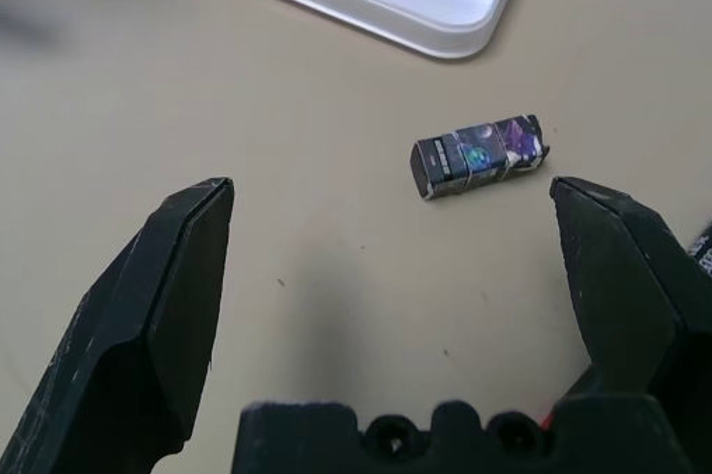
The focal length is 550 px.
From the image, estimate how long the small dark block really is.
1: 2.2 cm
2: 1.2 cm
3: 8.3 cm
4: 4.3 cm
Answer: 4: 4.3 cm
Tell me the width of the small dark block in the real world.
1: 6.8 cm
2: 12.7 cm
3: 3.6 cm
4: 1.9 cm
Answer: 4: 1.9 cm
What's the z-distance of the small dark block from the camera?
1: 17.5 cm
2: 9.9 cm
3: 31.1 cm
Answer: 1: 17.5 cm
